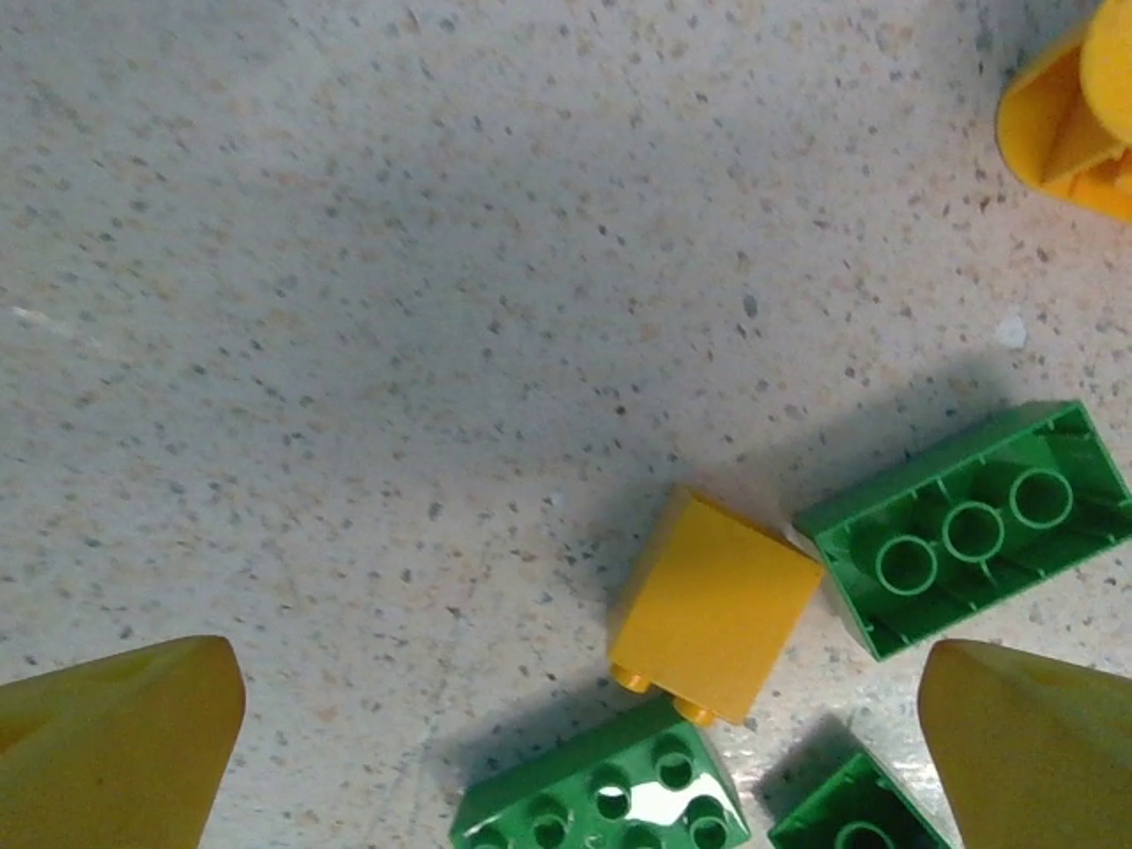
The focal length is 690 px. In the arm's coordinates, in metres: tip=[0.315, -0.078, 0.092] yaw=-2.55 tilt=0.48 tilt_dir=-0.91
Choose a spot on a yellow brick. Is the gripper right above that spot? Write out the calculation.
Yellow brick: pixel (713, 612)
Spot straight below the gripper: (589, 560)
Gap right in the picture ~ 0.026 m
Gap up in the picture ~ -0.006 m
Picture right, in the arm's axes = (cos(yaw), sin(yaw)) = (cos(-2.55), sin(-2.55)) = (-0.830, -0.558)
Picture up, in the arm's axes = (-sin(yaw), cos(yaw)) = (0.558, -0.830)
Move = gap right * picture right + gap up * picture up = 0.026 * (-0.830, -0.558) + (-0.006) * (0.558, -0.830) = (-0.025, -0.010) m
Target = tip + move = (0.315, -0.078) + (-0.025, -0.010) = (0.290, -0.088) m
Length of the move = sqrt((-0.025)**2 + (-0.010)**2) = 0.027 m
Lined up (within 0.02 m)? 0.027 >= 0.02, so no
